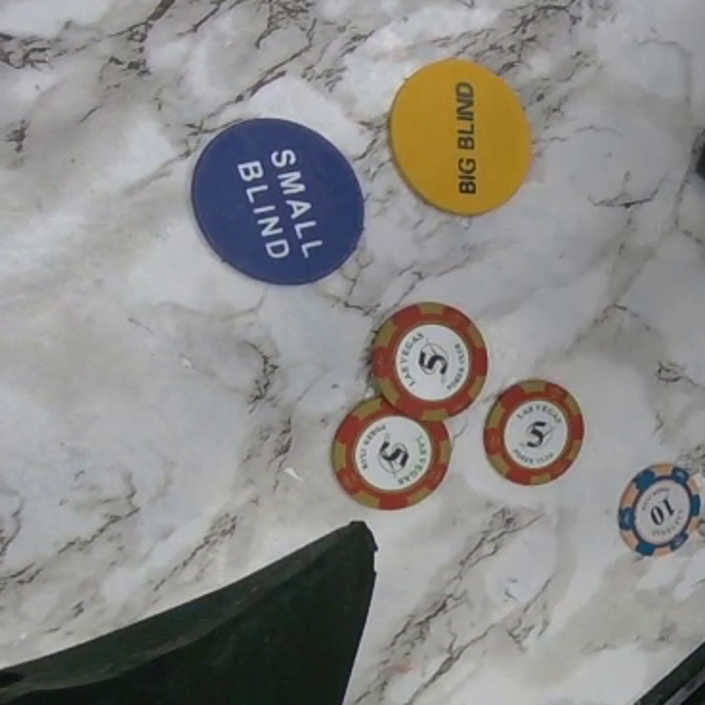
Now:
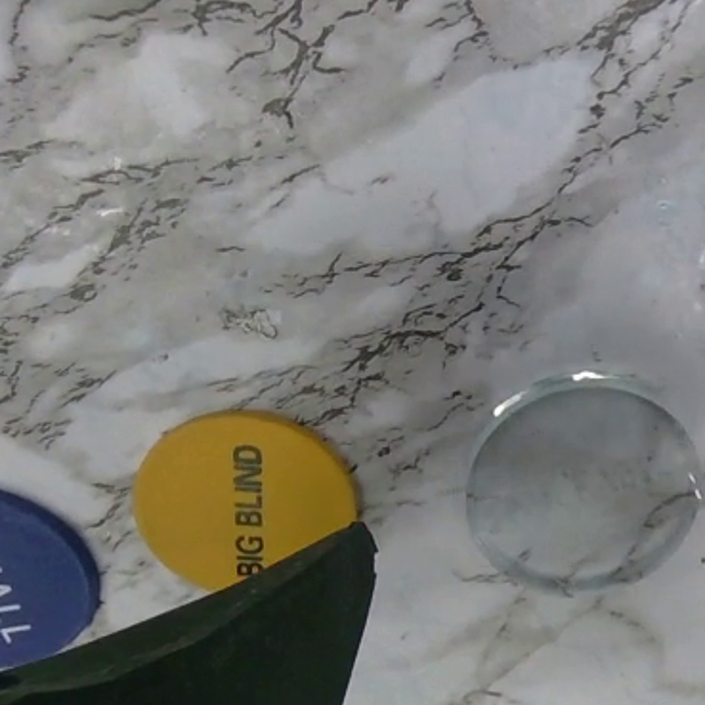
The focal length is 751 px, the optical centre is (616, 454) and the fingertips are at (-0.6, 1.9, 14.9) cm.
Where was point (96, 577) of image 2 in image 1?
[361, 203]
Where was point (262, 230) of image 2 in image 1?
out of view
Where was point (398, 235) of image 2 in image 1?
out of view
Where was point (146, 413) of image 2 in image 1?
[394, 63]
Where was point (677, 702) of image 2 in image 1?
out of view
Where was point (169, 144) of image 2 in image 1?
out of view
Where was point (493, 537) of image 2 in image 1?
[609, 167]
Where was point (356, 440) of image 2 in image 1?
[523, 87]
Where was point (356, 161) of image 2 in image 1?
out of view
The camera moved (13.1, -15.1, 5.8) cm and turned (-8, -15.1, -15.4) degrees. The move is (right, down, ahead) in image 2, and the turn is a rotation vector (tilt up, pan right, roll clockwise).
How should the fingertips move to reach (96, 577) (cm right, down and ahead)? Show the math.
Same point in image 1: (361, 203)
Lens distortion: small
Without the rotation = (361, 203) rotated by (8, 15.1, 15.4) degrees = (647, 59)
Shift in x = 647 - 96 = 551 px
Pixels from centre = 647 - 616 = 31 px
Depth = (focal length * move right - pixels from centre * move ahead) / shift = (751 * 13.1 - 31 * 5.8) / 551 = (9838.1 - 179.8) / 551 = 9658.3 / 551 = 17.5 cm
Right of the camera ~ -12.3 cm
Down from the camera ~ 2.9 cm
From the fingertips = (right, down, depth) - fingertips = (-12.3, 2.9, 17.5) - (-0.6, 1.9, 14.9) = (-11.7, 1.0, 2.6) cm
Between the fingers? no
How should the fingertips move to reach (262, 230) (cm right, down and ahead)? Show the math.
Same point in image 1: out of view, so can't triangulate
Depth ~ 14.9 cm
Right of the camera = (x - centre x) * depth / focal length = (262 - 616) * 14.9 / 751 = -7.0 cm
Down from the camera = (y - centre y) * depth / focal length = (230 - 454) * 14.9 / 751 = -4.4 cm
From the fingertips = (right, down, depth) - fingertips = (-7.0, -4.4, 14.9) - (-0.6, 1.9, 14.9) = (-6.4, -6.3, 0.0) cm
Between the fingers? no
